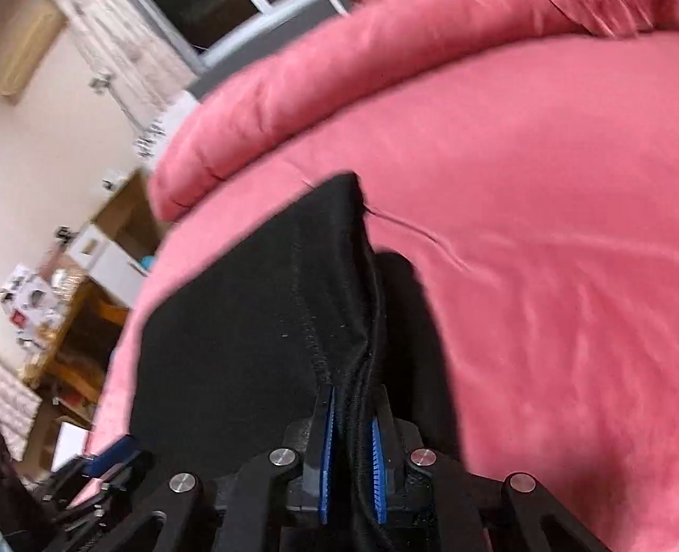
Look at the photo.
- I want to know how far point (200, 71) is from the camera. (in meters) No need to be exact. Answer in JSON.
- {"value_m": 1.57}
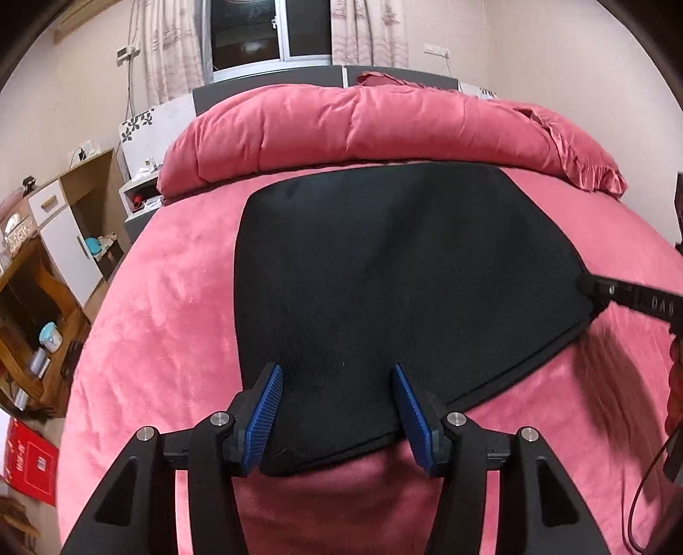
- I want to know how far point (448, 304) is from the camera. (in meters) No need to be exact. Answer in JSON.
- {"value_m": 0.15}
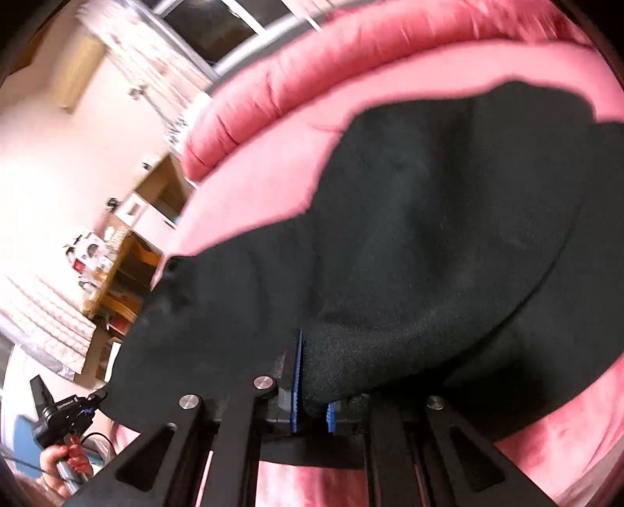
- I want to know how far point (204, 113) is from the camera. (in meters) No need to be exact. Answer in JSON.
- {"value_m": 0.62}
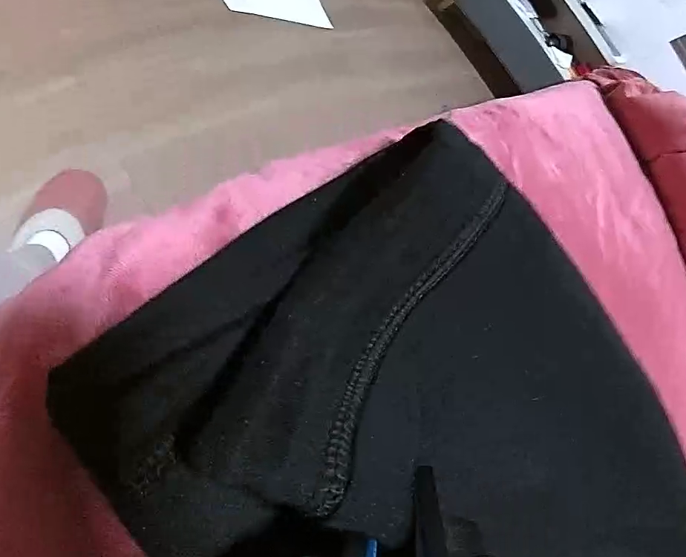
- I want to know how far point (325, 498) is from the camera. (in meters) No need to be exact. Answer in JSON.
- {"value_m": 0.10}
